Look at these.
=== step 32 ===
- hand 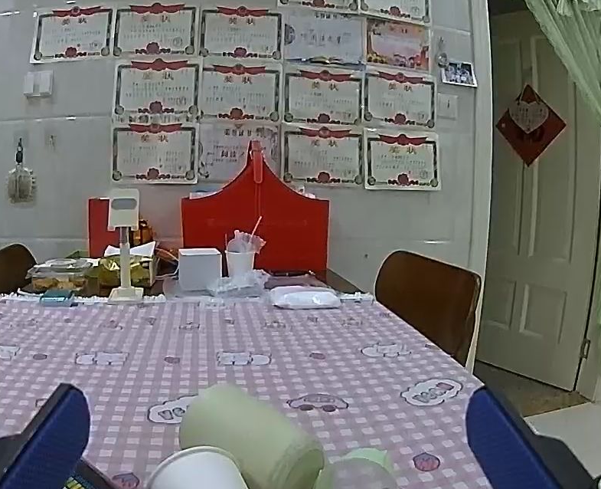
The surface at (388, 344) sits 74 cm from the camera.
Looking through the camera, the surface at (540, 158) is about 221 cm away.
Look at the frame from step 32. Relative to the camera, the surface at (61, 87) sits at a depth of 132 cm.
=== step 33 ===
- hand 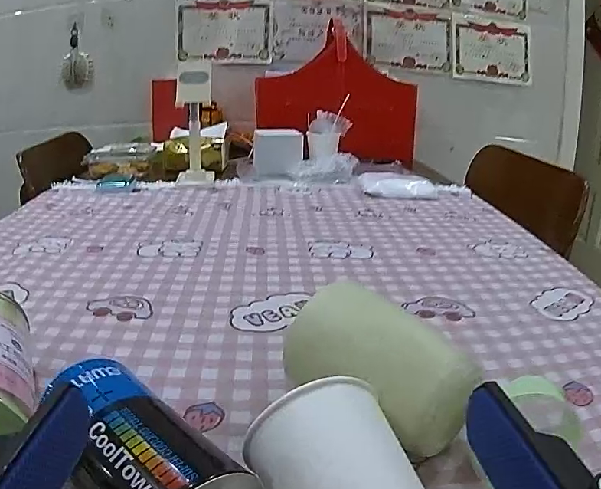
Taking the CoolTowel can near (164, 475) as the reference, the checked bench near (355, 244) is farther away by 43 cm.
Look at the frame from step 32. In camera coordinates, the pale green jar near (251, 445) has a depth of 33 cm.
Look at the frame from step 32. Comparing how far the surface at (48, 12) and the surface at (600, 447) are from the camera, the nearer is the surface at (48, 12).
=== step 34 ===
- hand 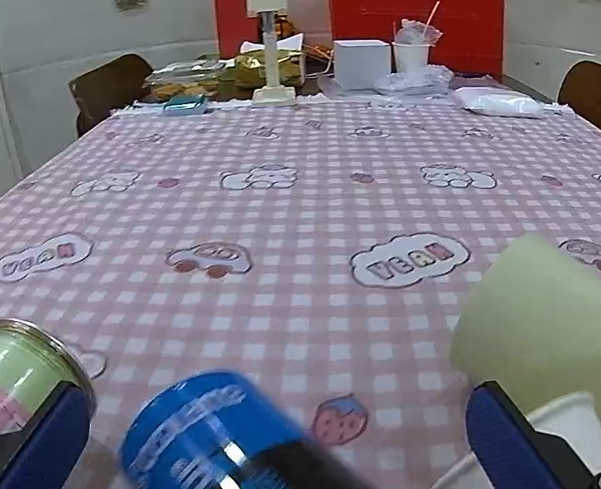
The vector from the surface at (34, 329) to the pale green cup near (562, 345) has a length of 22 cm.
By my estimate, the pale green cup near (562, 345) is 17 cm from the camera.
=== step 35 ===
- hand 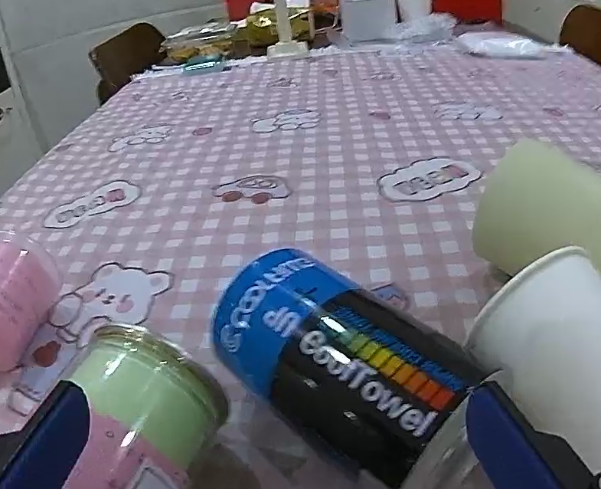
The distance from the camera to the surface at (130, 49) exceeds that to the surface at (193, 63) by 15 cm.
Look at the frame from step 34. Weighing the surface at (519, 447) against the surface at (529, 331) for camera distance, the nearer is the surface at (519, 447).
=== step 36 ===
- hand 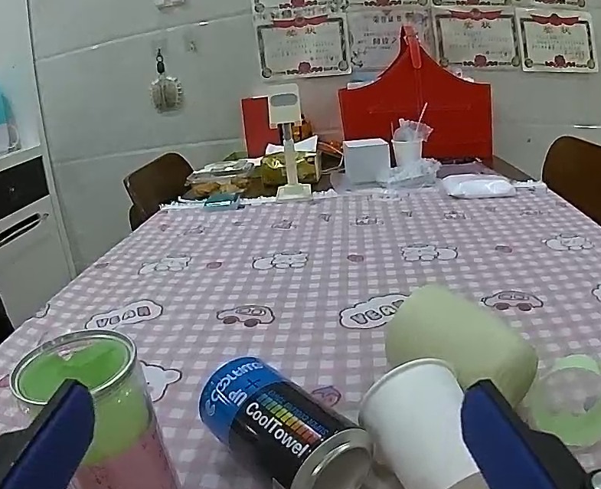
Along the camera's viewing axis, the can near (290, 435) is 25 cm out.
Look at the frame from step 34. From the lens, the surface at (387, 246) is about 36 cm away.
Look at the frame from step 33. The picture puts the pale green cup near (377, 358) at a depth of 25 cm.
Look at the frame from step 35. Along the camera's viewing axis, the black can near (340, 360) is 15 cm out.
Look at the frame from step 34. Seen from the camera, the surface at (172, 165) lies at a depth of 53 cm.
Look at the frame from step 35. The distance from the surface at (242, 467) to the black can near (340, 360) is 8 cm.
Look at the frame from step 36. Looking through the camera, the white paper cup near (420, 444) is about 25 cm away.
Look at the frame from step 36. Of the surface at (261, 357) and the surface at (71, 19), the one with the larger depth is the surface at (71, 19).
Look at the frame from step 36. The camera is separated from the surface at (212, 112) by 144 cm.
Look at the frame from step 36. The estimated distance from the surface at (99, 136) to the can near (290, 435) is 151 cm.
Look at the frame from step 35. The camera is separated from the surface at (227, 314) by 19 cm.
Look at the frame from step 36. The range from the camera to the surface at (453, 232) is 70 cm.
